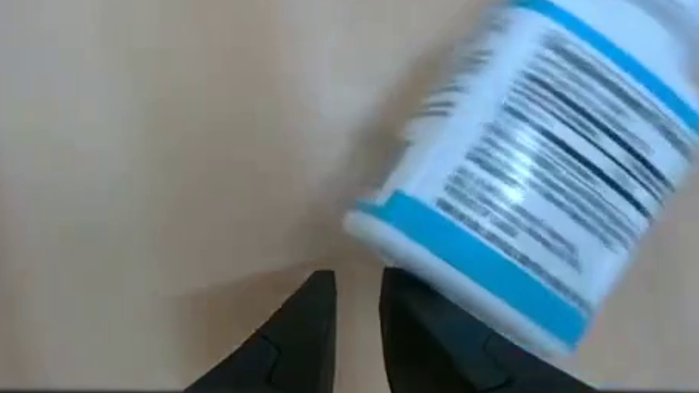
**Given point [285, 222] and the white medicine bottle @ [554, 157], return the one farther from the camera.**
Point [285, 222] is further away.

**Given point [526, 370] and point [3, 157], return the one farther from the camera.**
Point [3, 157] is further away.

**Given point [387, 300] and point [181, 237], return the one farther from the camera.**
Point [181, 237] is further away.

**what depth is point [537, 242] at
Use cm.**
I'd say 9.2 cm.

